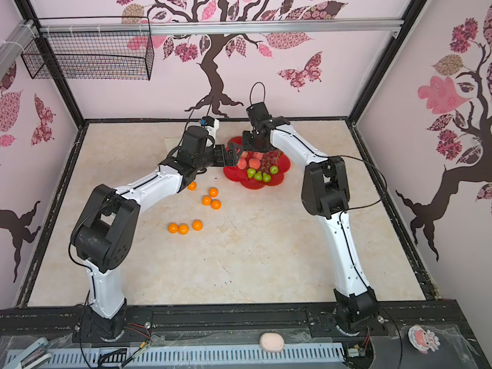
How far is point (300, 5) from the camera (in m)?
0.91
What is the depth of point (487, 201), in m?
0.69
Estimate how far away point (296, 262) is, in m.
0.87
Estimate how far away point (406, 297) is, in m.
0.80
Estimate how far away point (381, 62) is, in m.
1.04
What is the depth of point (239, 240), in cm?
90.9
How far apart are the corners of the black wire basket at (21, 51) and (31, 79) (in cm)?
8.4
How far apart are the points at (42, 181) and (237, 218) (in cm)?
66.7
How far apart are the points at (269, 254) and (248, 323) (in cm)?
19.9
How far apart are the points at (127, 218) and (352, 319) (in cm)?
57.7
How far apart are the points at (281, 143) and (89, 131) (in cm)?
81.4
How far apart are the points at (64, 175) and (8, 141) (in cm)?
31.7
